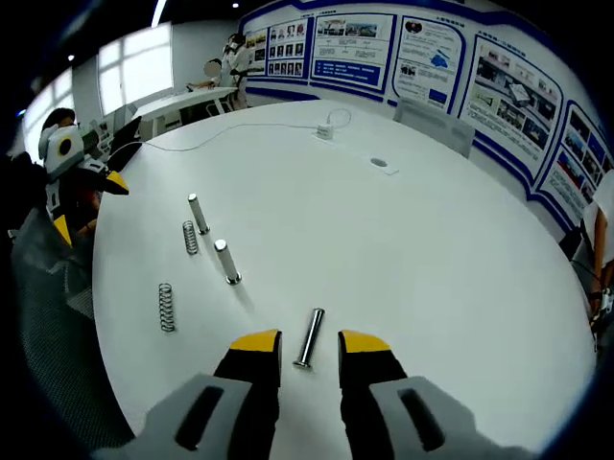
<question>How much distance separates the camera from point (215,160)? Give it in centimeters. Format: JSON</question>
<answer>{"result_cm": 38.1}</answer>
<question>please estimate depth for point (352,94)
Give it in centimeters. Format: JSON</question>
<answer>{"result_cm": 193.7}</answer>
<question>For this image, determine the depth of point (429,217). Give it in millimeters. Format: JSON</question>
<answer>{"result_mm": 307}</answer>
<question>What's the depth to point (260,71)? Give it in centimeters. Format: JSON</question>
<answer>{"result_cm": 273.5}</answer>
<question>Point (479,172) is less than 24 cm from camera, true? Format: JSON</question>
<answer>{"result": false}</answer>
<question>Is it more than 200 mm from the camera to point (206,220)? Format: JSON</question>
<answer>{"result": true}</answer>
